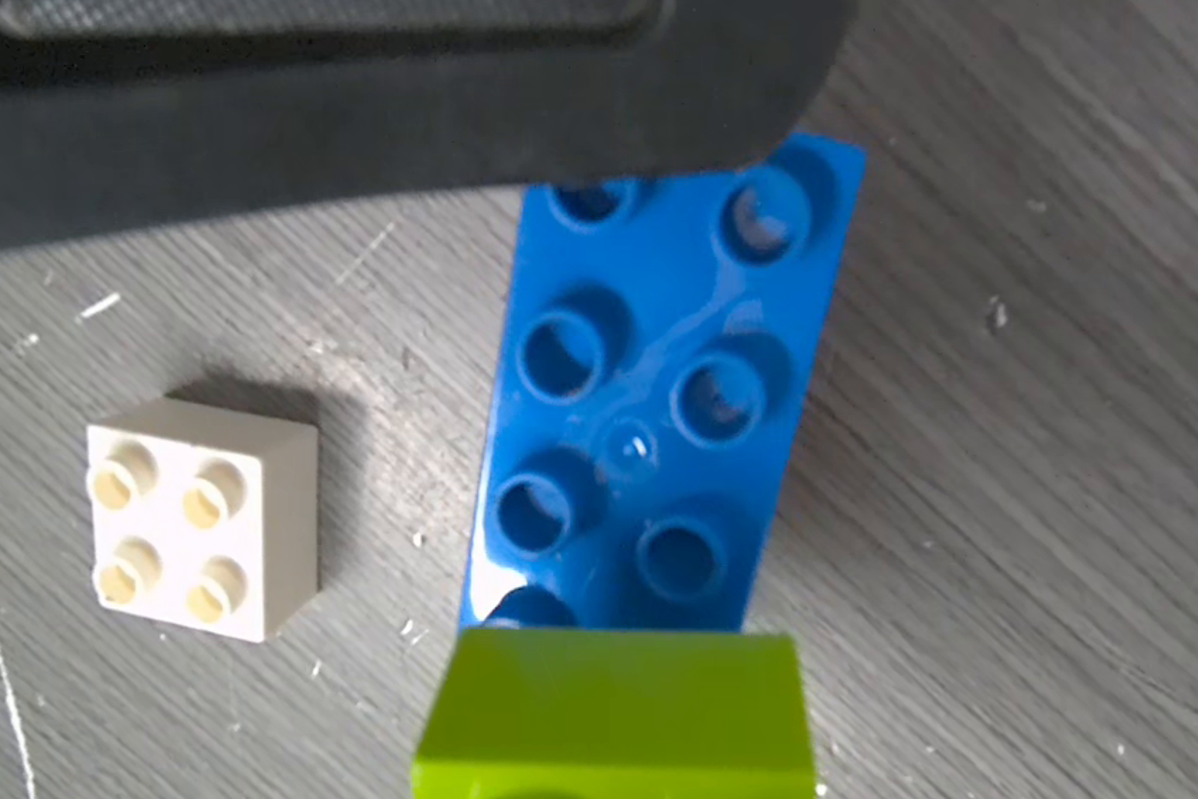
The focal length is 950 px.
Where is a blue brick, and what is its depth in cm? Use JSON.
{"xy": [676, 280], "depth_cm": 8.6}
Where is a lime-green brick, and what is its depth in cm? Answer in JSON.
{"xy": [610, 751], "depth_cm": 7.1}
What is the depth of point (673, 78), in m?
0.069
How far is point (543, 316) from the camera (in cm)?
8.6
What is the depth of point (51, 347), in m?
0.173
